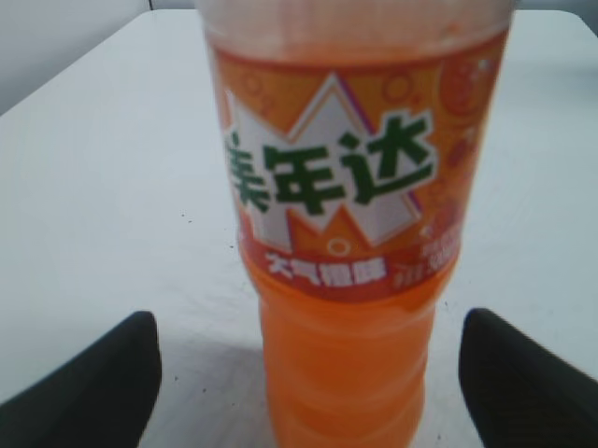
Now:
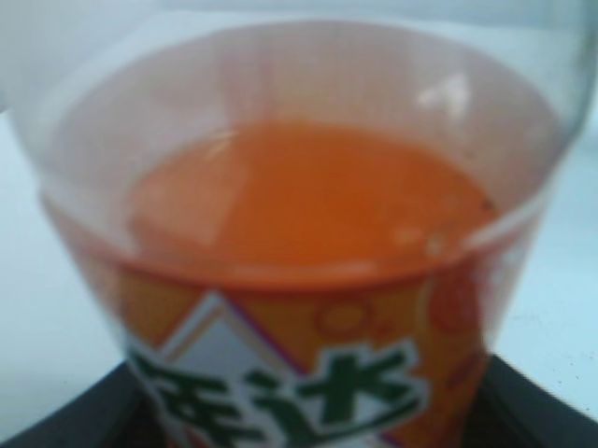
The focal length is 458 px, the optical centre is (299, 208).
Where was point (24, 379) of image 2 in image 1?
[74, 326]
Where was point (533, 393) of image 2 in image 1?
on the gripper
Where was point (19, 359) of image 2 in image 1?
[66, 311]
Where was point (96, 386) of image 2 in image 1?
on the gripper
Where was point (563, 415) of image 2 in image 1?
on the gripper
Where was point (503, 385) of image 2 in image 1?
on the gripper
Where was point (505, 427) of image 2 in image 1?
on the gripper
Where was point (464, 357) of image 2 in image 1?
on the gripper
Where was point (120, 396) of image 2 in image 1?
on the gripper
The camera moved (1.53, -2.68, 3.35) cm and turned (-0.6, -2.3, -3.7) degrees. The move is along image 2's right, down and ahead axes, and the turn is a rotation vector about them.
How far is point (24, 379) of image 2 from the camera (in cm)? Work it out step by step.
In image 1: (74, 326)
Lens distortion: small
Corrected for the turn = (74, 326) rotated by (0.6, 2.3, 3.7) degrees = (90, 305)
Disparity in y = 305 - 379 = -74 px
Pixels from centre = 305 - 208 = 97 px
Depth = (focal length · move down - pixels from centre · move ahead) / disparity = (458 · (-2.68) - 97 · 3.35) / (-74) = (-1227.44 - 324.95) / (-74) = -1552.39 / (-74) = 21.0 cm
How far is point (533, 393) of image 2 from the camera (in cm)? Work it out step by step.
In image 1: it moves with the camera, so can't triangulate
Depth by eye ≈ 8.0 cm
